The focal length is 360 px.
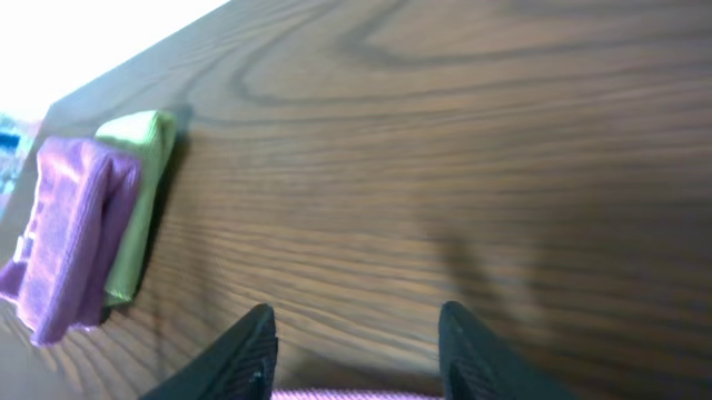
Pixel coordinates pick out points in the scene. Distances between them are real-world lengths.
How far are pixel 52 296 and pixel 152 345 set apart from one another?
0.244 feet

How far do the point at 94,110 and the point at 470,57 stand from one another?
1.682 ft

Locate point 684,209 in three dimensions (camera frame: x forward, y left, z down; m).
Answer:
(0.103, -0.096, 0.003)

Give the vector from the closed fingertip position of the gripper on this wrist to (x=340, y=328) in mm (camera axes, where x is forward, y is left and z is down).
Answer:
(62, 5, 22)

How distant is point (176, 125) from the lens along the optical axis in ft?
1.035

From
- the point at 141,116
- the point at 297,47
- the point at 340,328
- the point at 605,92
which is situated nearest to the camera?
the point at 605,92

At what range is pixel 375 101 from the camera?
0.186m

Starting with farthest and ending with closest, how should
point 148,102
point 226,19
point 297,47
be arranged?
point 148,102
point 226,19
point 297,47

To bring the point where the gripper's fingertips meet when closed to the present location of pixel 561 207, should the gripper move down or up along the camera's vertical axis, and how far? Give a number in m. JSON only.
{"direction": "up", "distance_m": 0.032}

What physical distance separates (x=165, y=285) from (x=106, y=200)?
0.076 metres

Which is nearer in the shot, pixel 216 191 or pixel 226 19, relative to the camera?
pixel 216 191

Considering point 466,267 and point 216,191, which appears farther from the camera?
point 216,191

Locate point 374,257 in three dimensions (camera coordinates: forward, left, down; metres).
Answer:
(0.158, -0.009, 0.026)

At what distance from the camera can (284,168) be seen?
0.211m

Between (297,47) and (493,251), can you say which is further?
(297,47)

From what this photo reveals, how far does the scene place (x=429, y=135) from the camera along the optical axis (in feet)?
0.527

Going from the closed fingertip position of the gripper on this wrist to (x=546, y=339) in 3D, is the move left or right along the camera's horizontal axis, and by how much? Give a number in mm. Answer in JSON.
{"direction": "right", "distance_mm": 61}

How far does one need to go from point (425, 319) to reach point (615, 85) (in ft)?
0.350

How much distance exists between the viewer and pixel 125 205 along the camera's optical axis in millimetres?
263

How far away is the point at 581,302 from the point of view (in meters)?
0.110

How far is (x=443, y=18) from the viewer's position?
0.177m

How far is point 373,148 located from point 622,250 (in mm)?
107

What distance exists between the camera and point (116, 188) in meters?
0.259

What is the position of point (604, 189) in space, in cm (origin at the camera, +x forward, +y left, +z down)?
(11.6, -8.2, -0.3)

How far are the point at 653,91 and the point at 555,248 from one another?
6.0 cm

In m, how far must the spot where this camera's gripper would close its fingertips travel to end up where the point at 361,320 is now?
0.060

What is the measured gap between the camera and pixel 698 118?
0.353ft
